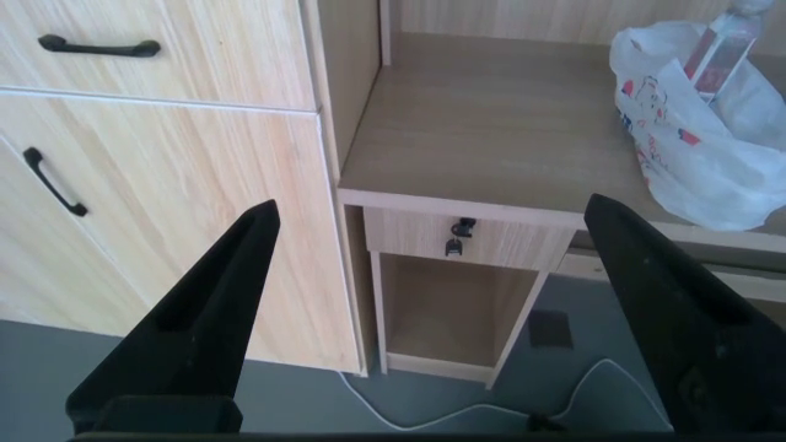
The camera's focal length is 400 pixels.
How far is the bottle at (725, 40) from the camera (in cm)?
48.2
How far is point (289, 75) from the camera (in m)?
0.404
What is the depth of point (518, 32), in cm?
75.9
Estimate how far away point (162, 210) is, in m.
0.593
